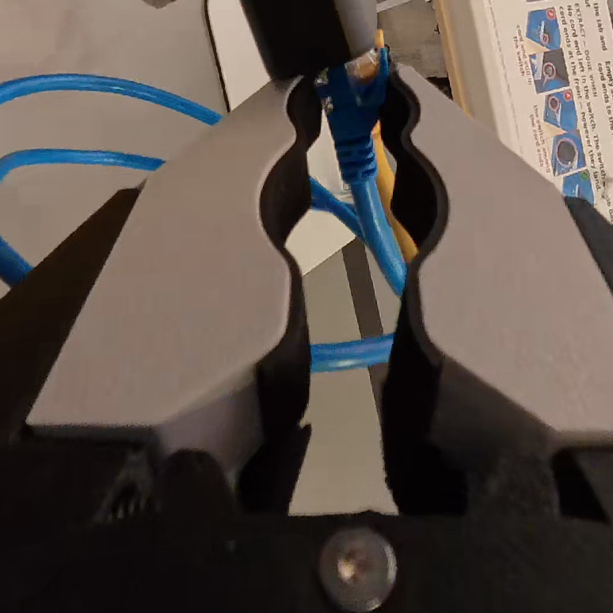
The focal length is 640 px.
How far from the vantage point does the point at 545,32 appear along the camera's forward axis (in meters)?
0.389

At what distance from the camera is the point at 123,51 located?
0.345 metres

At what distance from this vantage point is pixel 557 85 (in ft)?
1.312

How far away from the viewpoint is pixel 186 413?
2.79 inches

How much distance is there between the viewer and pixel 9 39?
0.285 meters

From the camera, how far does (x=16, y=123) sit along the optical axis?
291 mm

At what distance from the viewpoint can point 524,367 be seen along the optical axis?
2.85 inches

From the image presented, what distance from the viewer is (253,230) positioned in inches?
3.47
